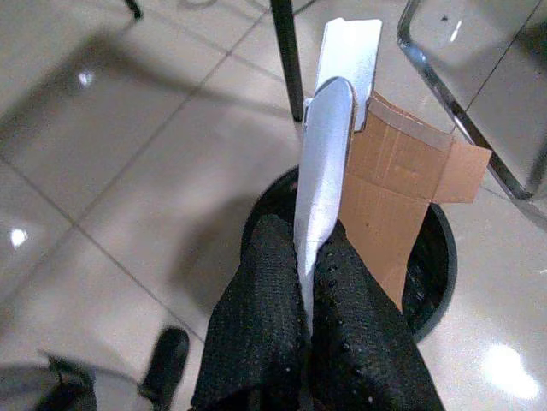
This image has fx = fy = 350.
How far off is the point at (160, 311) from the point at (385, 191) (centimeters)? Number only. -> 61.4
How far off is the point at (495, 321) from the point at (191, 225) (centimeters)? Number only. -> 57.7
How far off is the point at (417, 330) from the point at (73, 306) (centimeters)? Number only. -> 65.1
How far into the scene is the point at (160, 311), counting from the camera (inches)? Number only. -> 26.1
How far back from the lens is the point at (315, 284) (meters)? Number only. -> 0.068
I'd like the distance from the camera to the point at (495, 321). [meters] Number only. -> 0.570
